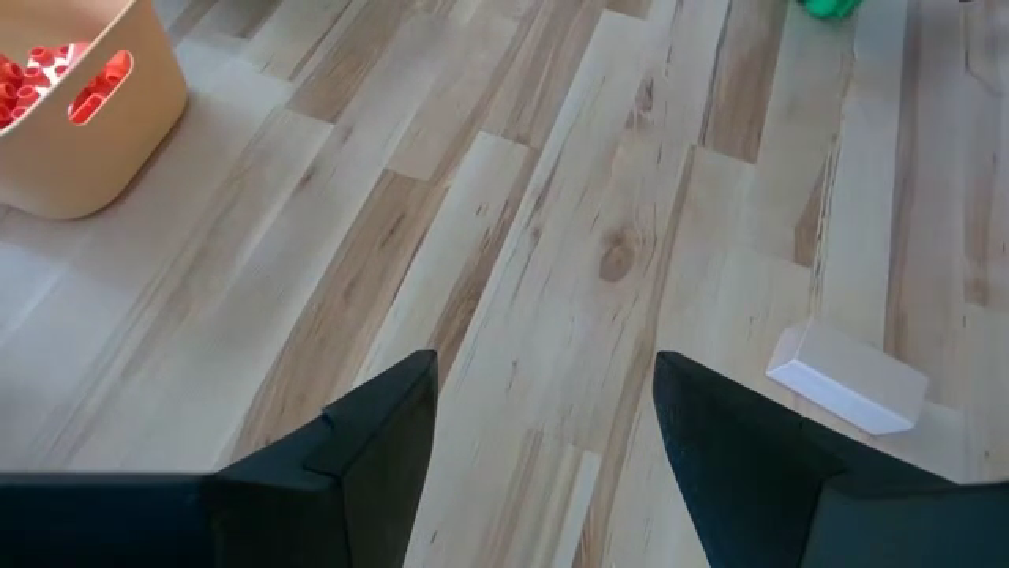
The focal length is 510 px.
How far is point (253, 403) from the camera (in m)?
0.259
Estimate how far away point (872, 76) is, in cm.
36.7
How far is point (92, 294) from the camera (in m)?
0.278
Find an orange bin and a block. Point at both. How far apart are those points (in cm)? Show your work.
Orange bin: at (71, 163), depth ~ 26.0 cm
Block: at (839, 371), depth ~ 24.6 cm
Offset in the image plane ~ 40.0 cm
Depth offset = 26.0 - 24.6 = 1.4 cm
Total distance = sqrt(offset in the image plane**2 + depth offset**2) = sqrt(40.0**2 + 1.4**2) = 40.0 cm
